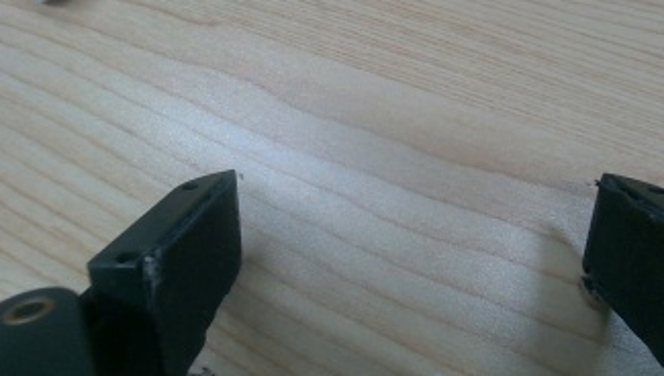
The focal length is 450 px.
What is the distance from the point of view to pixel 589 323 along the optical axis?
0.092m

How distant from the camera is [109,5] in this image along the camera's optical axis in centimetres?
14.8

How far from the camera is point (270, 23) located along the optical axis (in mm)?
139

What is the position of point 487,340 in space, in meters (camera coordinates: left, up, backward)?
(-0.033, -0.033, -0.093)

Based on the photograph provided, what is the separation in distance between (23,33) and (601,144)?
0.174 m

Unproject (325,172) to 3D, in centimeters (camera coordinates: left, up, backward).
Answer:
(0.1, 0.4, -11.4)

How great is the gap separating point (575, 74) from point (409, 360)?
0.093 metres

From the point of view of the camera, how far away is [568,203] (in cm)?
10.5

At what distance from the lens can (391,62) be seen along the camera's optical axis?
0.129m

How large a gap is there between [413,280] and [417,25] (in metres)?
0.080

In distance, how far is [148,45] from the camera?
0.139 m

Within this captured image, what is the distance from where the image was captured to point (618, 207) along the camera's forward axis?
7.6 centimetres

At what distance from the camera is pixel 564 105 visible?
0.118 meters

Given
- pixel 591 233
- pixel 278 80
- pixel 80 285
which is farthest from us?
pixel 278 80

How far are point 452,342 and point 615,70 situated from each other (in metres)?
0.093

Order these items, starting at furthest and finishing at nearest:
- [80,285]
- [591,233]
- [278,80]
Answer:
[278,80] → [80,285] → [591,233]

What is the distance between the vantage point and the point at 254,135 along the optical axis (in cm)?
12.1

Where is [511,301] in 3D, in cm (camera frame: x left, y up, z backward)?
(-4.0, -2.5, -9.6)

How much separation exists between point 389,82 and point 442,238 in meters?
0.048

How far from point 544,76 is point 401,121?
0.147 feet

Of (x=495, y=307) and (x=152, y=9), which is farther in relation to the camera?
(x=152, y=9)

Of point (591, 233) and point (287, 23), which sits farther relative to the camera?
point (287, 23)

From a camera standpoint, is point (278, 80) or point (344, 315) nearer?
point (344, 315)
